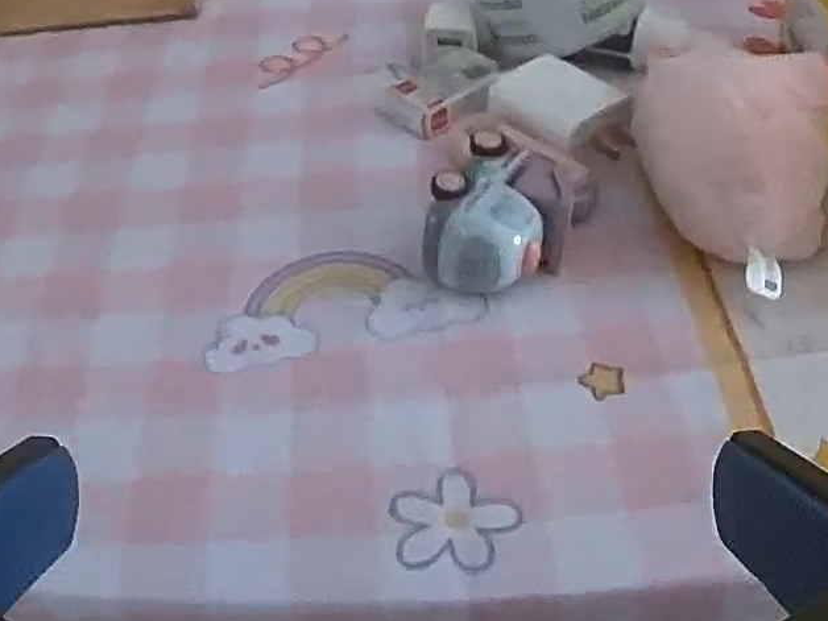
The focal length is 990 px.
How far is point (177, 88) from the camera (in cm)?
50.3
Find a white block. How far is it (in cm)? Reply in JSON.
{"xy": [554, 99], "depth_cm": 43.0}
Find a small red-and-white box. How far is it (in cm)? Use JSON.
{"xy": [429, 99], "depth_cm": 45.5}
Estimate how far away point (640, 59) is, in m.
0.480
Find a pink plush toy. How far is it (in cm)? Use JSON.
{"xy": [739, 141], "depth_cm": 34.2}
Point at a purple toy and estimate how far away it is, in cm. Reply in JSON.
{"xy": [562, 178], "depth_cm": 40.3}
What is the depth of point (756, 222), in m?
0.350
